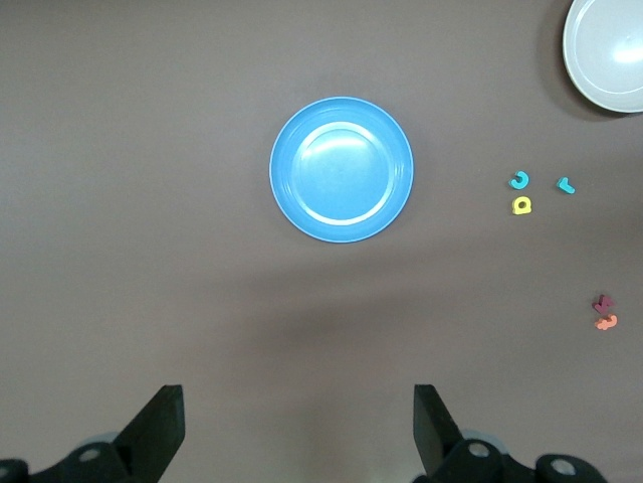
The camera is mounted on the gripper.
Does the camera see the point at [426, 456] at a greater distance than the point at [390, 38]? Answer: no
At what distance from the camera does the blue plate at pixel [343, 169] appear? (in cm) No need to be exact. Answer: about 55 cm
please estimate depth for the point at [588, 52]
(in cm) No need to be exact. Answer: about 53 cm
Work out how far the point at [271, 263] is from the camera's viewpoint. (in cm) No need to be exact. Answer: about 58 cm
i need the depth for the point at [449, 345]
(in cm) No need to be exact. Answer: about 60 cm
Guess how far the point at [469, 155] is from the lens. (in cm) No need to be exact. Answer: about 56 cm
